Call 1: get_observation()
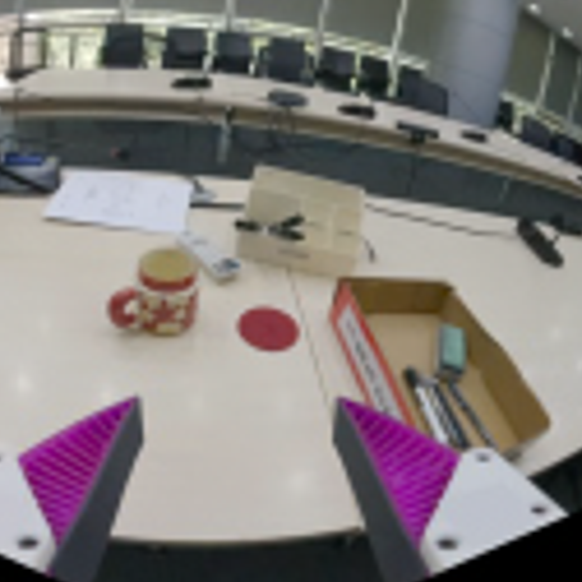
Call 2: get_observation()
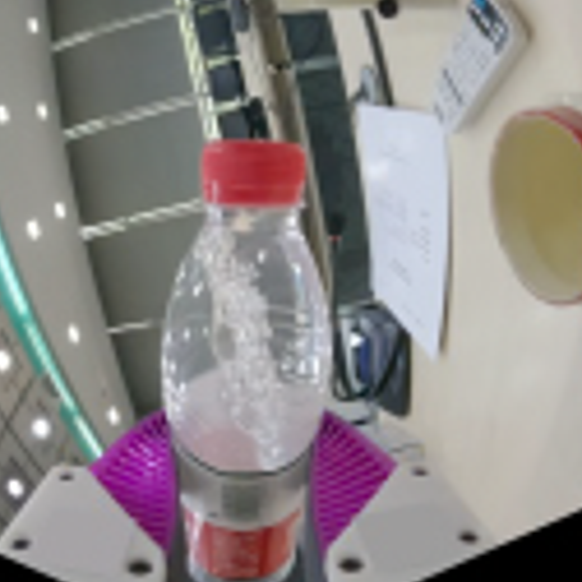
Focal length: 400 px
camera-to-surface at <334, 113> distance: 194.8 cm
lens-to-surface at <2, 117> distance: 282.0 cm
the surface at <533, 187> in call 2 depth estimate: 13.9 cm
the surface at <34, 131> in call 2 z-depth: 348.6 cm
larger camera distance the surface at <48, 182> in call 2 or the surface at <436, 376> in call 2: The surface at <48, 182> in call 2
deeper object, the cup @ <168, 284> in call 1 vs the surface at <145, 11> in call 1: The surface at <145, 11> in call 1
